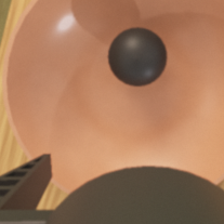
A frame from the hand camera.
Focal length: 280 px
(1) Relative to the camera, is the bowl near (112, 115) nearer than the ball near (138, 56)? Answer yes or no.
Solution: No
(2) How far away does the spot at pixel (48, 1) sit from the point where this was shot?
Solution: 18.1 centimeters
(3) Let me know the depth of the spot at pixel (83, 153).
Solution: 23.1 centimeters
(4) The bowl near (112, 115) is how far from the ball near (138, 56)?
Solution: 7.2 centimeters
(5) Any idea how far the spot at pixel (48, 1) is from the spot at pixel (83, 153)?
Solution: 11.8 centimeters
(6) For the log: distance between the spot at pixel (9, 100) and the spot at pixel (118, 4)?
Solution: 10.3 centimeters
(7) Is the spot at pixel (118, 4) in excess of 10 centimeters from the lens? Answer yes or no.
Solution: Yes
(8) Is the spot at pixel (19, 92) at less than 9.2 centimeters from the camera? Answer yes or no.
Solution: No
